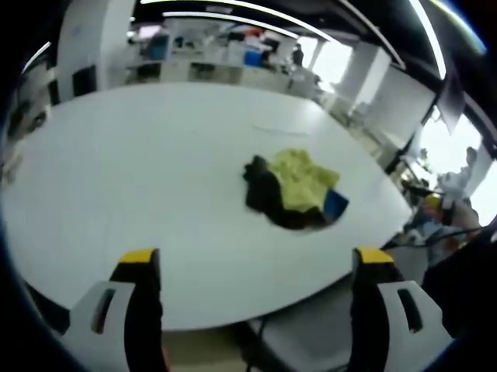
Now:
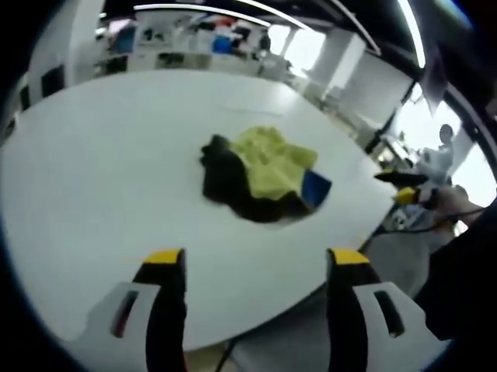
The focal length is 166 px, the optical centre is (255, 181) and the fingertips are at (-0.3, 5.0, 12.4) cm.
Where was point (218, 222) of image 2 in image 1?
[257, 227]
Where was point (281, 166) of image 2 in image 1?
[308, 184]
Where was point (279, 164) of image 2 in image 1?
[307, 183]
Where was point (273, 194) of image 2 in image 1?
[301, 207]
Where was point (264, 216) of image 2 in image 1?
[293, 223]
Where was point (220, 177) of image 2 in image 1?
[263, 193]
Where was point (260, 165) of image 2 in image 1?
[292, 183]
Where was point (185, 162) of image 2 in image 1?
[227, 177]
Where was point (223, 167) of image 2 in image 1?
[262, 185]
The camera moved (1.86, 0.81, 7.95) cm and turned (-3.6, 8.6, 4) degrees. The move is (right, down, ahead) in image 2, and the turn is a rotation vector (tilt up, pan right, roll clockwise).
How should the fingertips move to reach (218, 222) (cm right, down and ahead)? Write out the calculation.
Same point in image 1: (257, 227)
Lens distortion: too large to triangulate
Depth ≈ 26.3 cm
Right of the camera ≈ -6.0 cm
Down from the camera ≈ 6.7 cm
From the fingertips = (right, down, depth) - fingertips = (-6.0, 6.7, 26.3) - (-0.3, 5.0, 12.4) = (-5.7, 1.7, 13.9) cm
Between the fingers? no
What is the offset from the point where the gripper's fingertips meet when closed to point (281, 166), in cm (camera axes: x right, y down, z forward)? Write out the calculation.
Same point in image 1: (308, 184)
Lens distortion: small
Corrected for the turn = (308, 184) rotated by (3.6, -8.6, -4) degrees = (281, 171)
Disparity in y = 171 - 166 = 5 px, too small to triangulate
Depth ≈ 36.2 cm
Right of the camera ≈ 5.8 cm
Down from the camera ≈ -3.4 cm
From the fingertips = (right, down, depth) - fingertips = (5.8, -3.4, 36.2) - (-0.3, 5.0, 12.4) = (6.1, -8.4, 23.8) cm
Between the fingers? no
